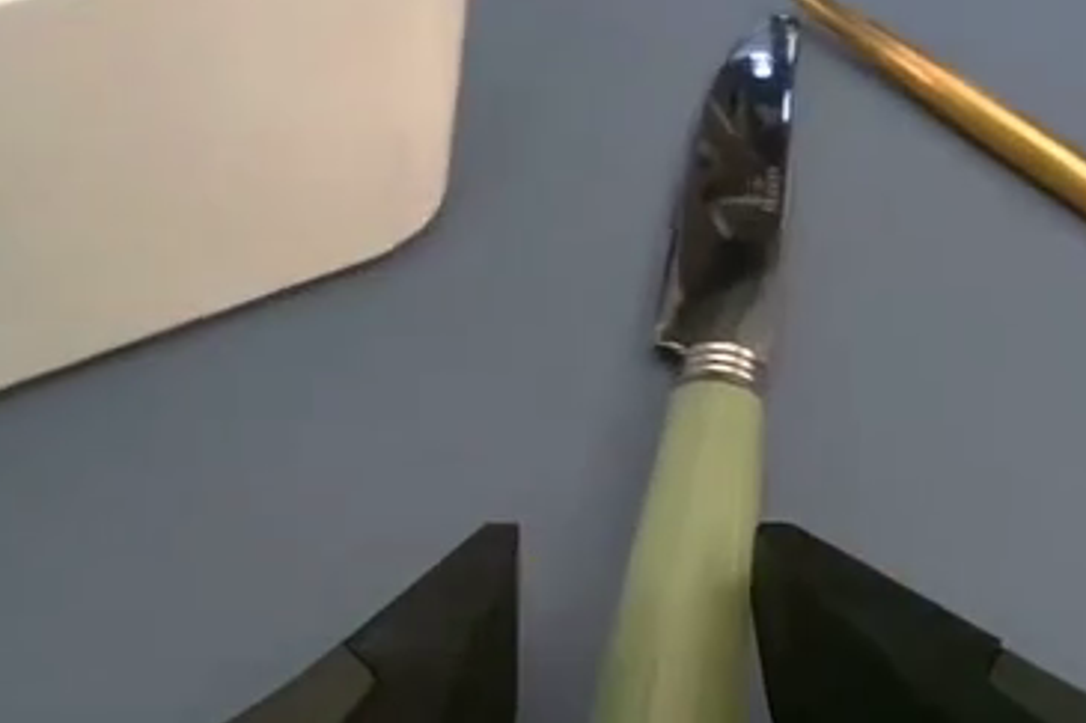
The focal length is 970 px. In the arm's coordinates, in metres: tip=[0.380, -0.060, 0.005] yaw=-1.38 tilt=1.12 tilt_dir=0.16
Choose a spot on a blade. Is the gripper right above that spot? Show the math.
Blade: at (733, 177)
Spot straight below the gripper: (628, 584)
Gap right in the picture ≈ 0.023 m
Gap up in the picture ≈ 0.084 m
Picture right, in the arm's axes = (cos(yaw), sin(yaw)) = (cos(-1.38), sin(-1.38)) = (0.190, -0.982)
Picture up, in the arm's axes = (-sin(yaw), cos(yaw)) = (0.982, 0.190)
Move = gap right × picture right + gap up × picture up = 0.023 × (0.190, -0.982) + 0.084 × (0.982, 0.190) = (0.087, -0.007) m
New position = tip + move = (0.380, -0.060) + (0.087, -0.007) = (0.467, -0.067) m
Length of the move = √(0.087² + (-0.007)²) = 0.087 m
Lined up (within 0.02 m)? 0.087 ≥ 0.02, so no
